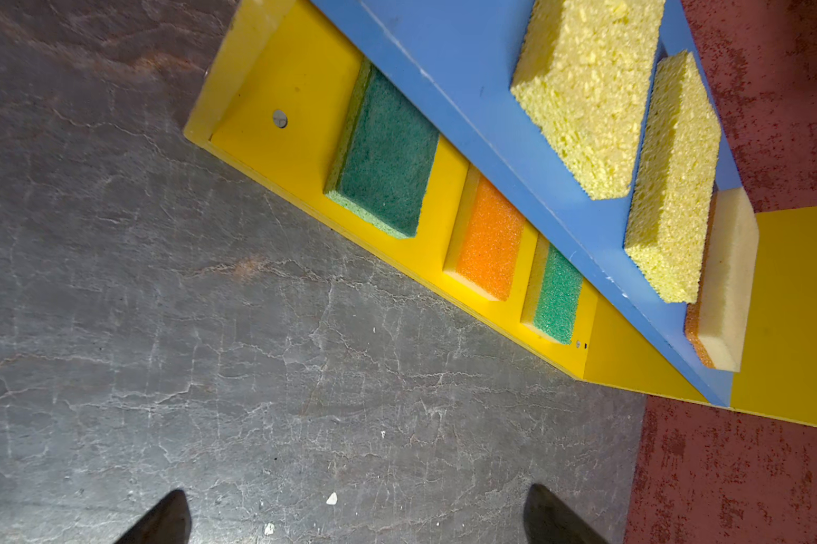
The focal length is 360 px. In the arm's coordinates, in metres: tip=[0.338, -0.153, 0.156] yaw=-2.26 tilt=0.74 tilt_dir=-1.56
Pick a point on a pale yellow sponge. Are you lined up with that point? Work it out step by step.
Pale yellow sponge: pixel (580, 78)
Going straight down, the gripper lands at: (213, 392)
Error right in the image ≈ 0.093 m
Error up in the image ≈ 0.129 m
Image right, in the arm's axes = (cos(yaw), sin(yaw)) = (cos(-2.26), sin(-2.26)) = (-0.636, -0.772)
Image up, in the arm's axes = (-sin(yaw), cos(yaw)) = (0.772, -0.636)
Move = error right × image right + error up × image up = 0.093 × (-0.636, -0.772) + 0.129 × (0.772, -0.636) = (0.040, -0.154) m
Goal = tip + move = (0.338, -0.153) + (0.040, -0.154) = (0.378, -0.307) m
Distance to move = √(0.040² + (-0.154)²) = 0.159 m
Lined up (within 0.02 m)? 0.159 ≥ 0.02, so no
